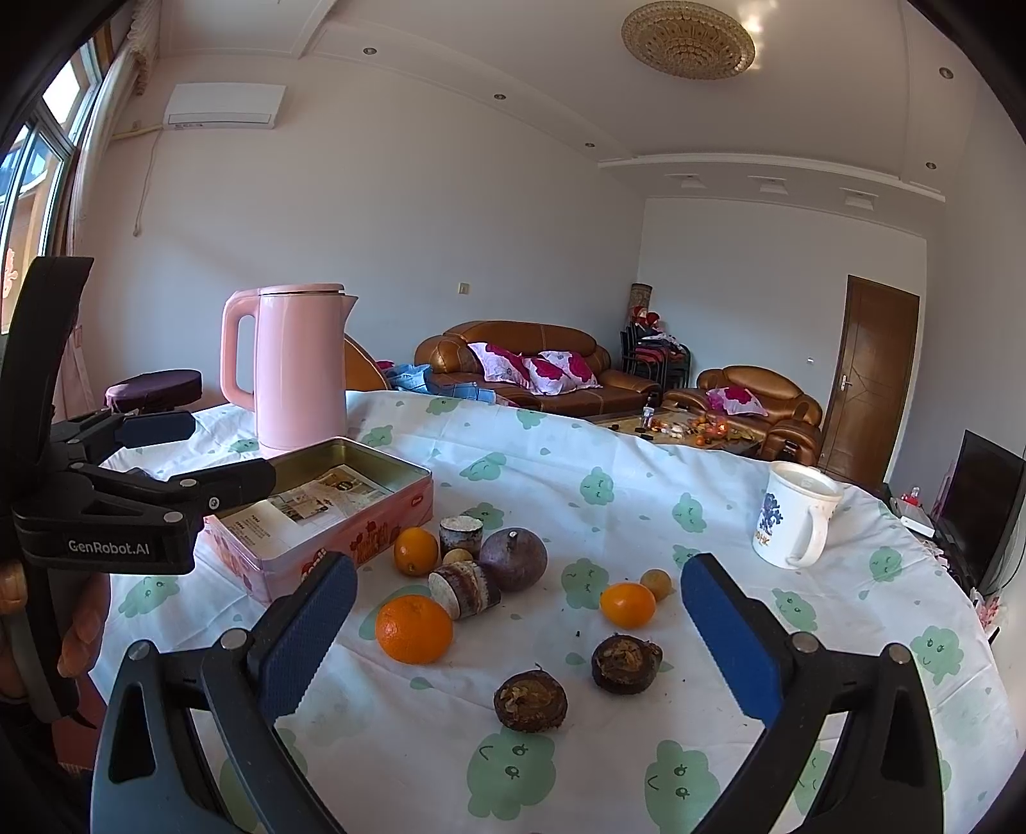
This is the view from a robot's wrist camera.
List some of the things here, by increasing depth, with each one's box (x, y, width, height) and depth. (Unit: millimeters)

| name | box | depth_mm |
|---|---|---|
| orange fruit | [375, 595, 78, 70] | 204 |
| orange fruit | [600, 582, 57, 47] | 254 |
| purple round fruit | [477, 528, 71, 63] | 277 |
| orange fruit | [394, 527, 45, 49] | 287 |
| small yellow longan | [640, 569, 33, 33] | 288 |
| pink rectangular tin box | [201, 438, 232, 166] | 300 |
| white floral mug | [753, 462, 90, 108] | 318 |
| pink electric kettle | [221, 283, 136, 173] | 445 |
| pink white pillow | [468, 342, 62, 47] | 2598 |
| brown leather sofa | [414, 321, 244, 96] | 2640 |
| pink white pillow | [523, 357, 55, 38] | 2832 |
| brown leather sofa | [664, 366, 159, 100] | 2954 |
| pink white pillow | [707, 386, 62, 31] | 3119 |
| pink white pillow | [540, 351, 61, 38] | 3215 |

